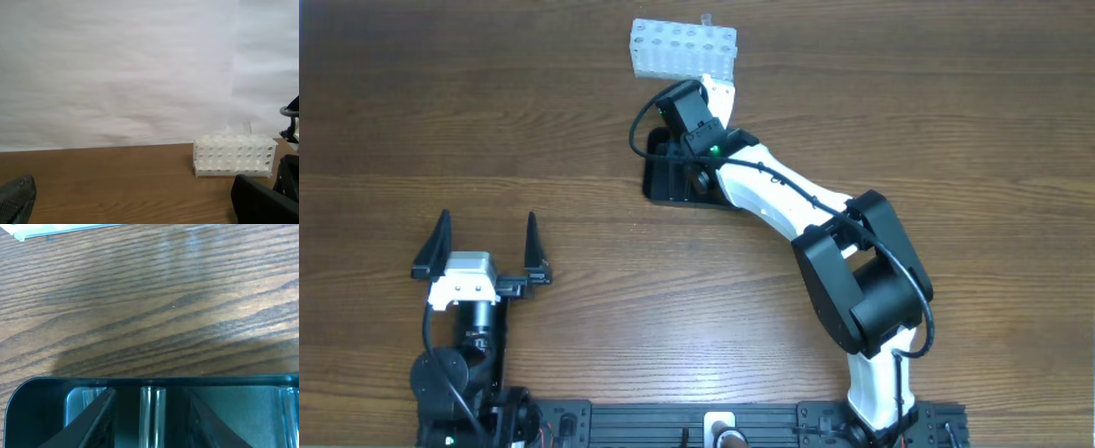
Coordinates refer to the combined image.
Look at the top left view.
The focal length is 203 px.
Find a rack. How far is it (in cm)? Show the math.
Location: (235, 155)
Endpoints: (193, 154), (274, 154)
Apparent span = 274 - 193 = 81 px
Real span ≈ 18.9 cm
Depth = focal length · real span / apparent span = 203 · 18.9 / 81 = 47.4 cm
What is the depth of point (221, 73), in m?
0.614
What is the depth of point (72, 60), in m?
0.617
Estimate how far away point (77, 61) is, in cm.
61.7
